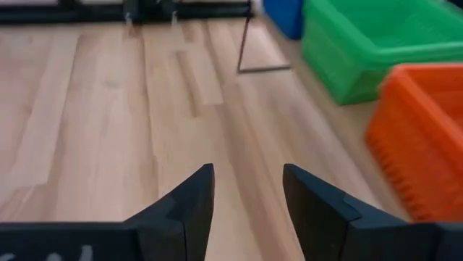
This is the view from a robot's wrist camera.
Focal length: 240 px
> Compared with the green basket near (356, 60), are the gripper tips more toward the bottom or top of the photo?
bottom
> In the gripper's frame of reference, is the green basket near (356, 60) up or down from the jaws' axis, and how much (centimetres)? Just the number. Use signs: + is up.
4.2
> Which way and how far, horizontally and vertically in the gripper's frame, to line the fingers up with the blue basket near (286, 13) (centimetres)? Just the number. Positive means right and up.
[5.8, 9.1]
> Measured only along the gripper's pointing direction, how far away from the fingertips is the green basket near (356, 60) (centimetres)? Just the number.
11.1
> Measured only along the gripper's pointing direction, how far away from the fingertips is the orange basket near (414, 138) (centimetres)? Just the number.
5.4
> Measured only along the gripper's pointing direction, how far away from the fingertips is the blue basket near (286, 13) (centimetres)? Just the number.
23.1
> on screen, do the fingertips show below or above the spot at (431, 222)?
above
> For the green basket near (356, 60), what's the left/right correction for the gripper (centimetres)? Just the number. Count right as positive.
9.5
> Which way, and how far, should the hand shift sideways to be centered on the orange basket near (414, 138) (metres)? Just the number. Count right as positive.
0.115
